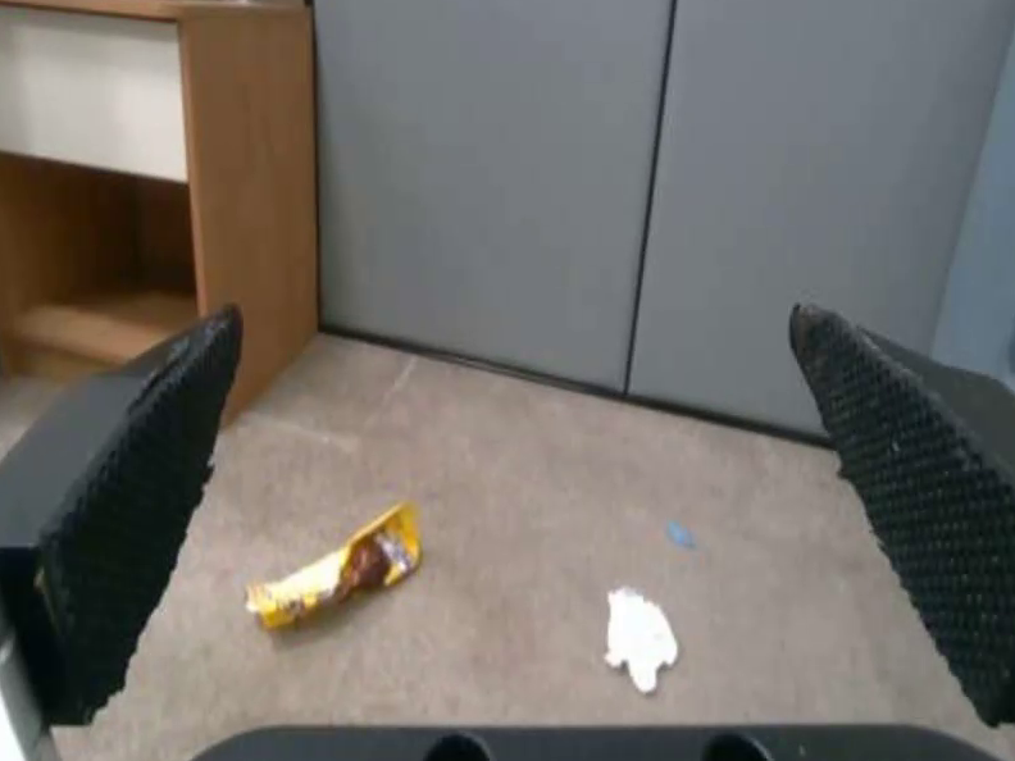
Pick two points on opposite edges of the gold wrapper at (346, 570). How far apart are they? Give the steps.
True span ≈ 18.2 cm
Edges: (258, 618), (416, 533)
Span in pixels = √((416 - 258)² + (618 - 533)²) = 179 px
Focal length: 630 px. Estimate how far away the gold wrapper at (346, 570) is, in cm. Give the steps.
Depth = focal length × true span / span in pixels = 630 × 18.2 / 179 = 64.1 cm
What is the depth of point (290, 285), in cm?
106.4
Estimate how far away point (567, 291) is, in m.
1.02
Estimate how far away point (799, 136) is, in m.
0.85
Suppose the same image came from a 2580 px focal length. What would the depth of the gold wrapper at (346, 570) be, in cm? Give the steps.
Depth = focal length × true span / span in pixels = 2580 × 18.2 / 179 = 262.3 cm
